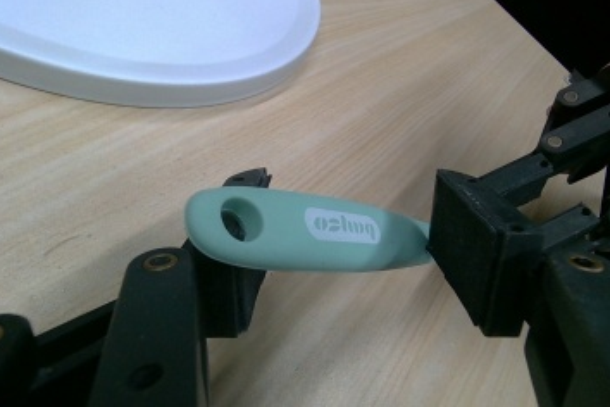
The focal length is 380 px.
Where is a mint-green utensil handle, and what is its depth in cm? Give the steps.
Pixel: (307, 228)
Opposite edges: (303, 270), (311, 196)
Apparent span = sqrt((311 - 303)^2 + (270 - 196)^2) = 74 px
True span ≈ 1.6 cm
Depth = focal length * true span / apparent span = 380 * 1.6 / 74 = 8.2 cm
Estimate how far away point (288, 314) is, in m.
0.13
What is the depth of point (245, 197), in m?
0.08
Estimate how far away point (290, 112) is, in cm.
17.5
